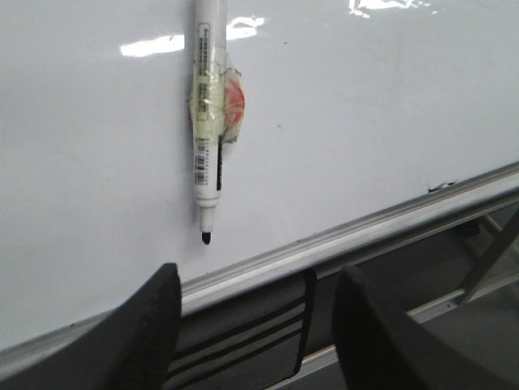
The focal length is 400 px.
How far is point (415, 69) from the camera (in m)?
0.25
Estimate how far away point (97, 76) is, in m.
0.20
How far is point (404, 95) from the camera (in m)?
0.26
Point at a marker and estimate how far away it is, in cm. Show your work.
Position in the image: (208, 97)
Edges: (192, 121), (224, 122)
Span in the image = √((224 − 192)² + (122 − 121)²) = 32 px
Physical span ≈ 1.6 cm
Depth = focal length × physical span / span in the image = 400 × 1.6 / 32 = 20.0 cm
